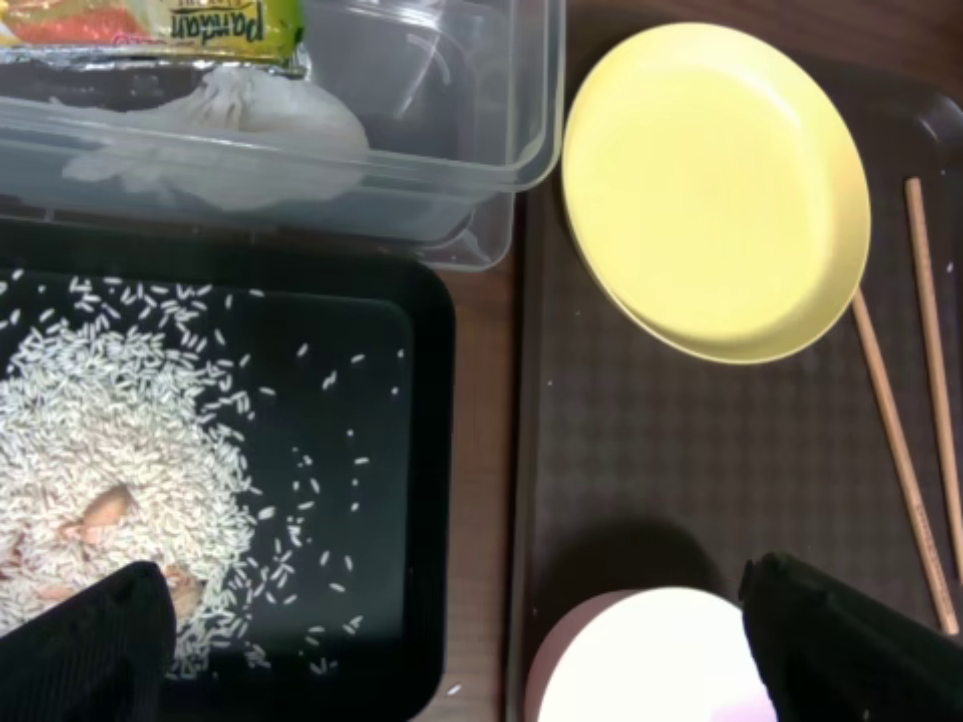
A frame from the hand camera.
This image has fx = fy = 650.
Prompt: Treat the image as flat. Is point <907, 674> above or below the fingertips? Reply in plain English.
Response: Point <907, 674> appears below the fingertips in the image.

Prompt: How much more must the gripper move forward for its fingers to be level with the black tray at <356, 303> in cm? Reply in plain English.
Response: Looks like 21.5 cm.

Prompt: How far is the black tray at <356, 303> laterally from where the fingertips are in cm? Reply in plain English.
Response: I'd say 4.5 cm to the left.

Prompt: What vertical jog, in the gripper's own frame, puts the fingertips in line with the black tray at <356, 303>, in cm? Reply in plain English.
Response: Shift 3.7 cm down.

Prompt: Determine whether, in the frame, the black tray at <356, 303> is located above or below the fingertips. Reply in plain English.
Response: The black tray at <356, 303> appears above the fingertips in the frame.

